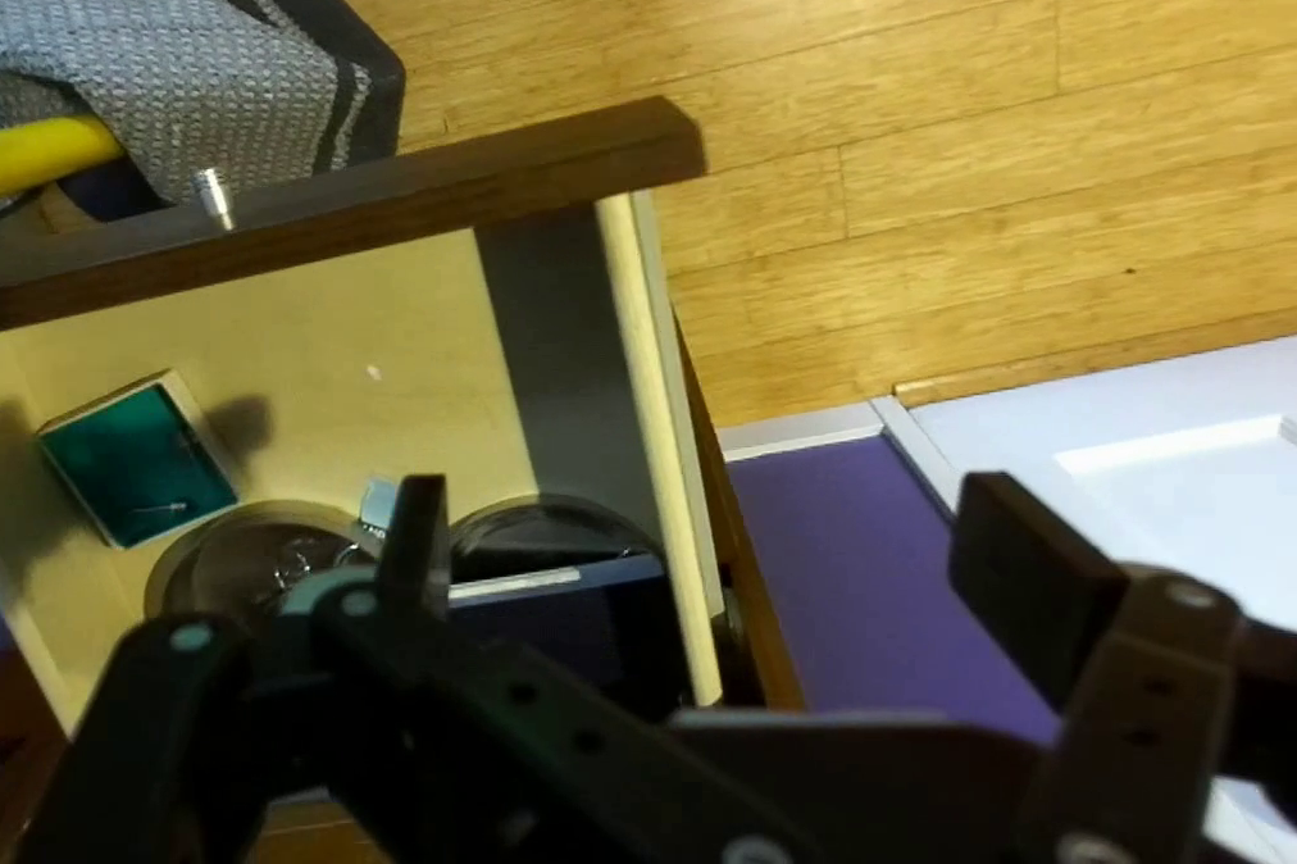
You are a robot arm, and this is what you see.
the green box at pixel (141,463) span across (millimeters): 70
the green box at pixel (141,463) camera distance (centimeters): 45
